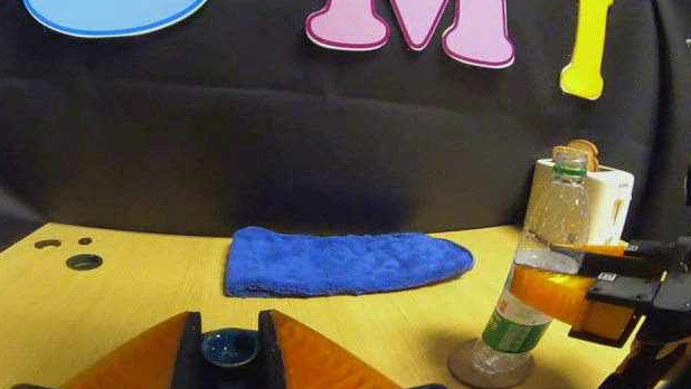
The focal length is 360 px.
The wooden table at pixel [43, 311] sits twenty-six centimetres from the camera.
The surface at [235, 135] has a depth from the camera of forty-five centimetres.
The scene depth at the surface at [434, 228] is sixty-three centimetres.
Between the surface at [46, 145] and the surface at [408, 357], the one more in the foreground is the surface at [408, 357].
The camera sees the surface at [321, 192] at a depth of fifty-three centimetres.
Given the surface at [483, 254] and the surface at [11, 39], the farther one from the lens is the surface at [483, 254].
